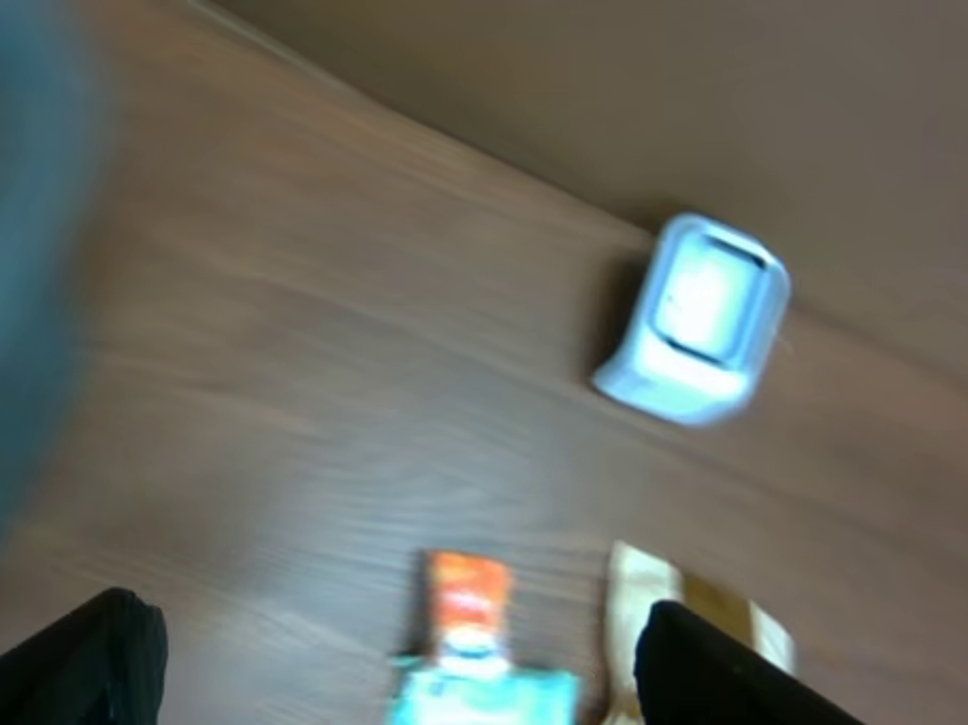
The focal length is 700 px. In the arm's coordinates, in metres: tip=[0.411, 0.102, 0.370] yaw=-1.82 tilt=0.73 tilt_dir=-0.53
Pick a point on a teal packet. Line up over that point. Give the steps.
Teal packet: pixel (465, 721)
Where the gripper would land: (251, 567)
Gap right in the image: about 0.137 m
Gap up in the image: about -0.093 m
Image right, in the arm's axes = (cos(yaw), sin(yaw)) = (cos(-1.82), sin(-1.82)) = (-0.247, -0.969)
Image up, in the arm's axes = (-sin(yaw), cos(yaw)) = (0.969, -0.247)
Move = gap right * image right + gap up * image up = 0.137 * (-0.247, -0.969) + (-0.093) * (0.969, -0.247) = (-0.124, -0.110) m
New position = tip + move = (0.411, 0.102) + (-0.124, -0.110) = (0.287, -0.008) m
Length of the move = sqrt((-0.124)^2 + (-0.110)^2) = 0.166 m
Lined up to begin with (within 0.02 m)? 0.166 >= 0.02, so no
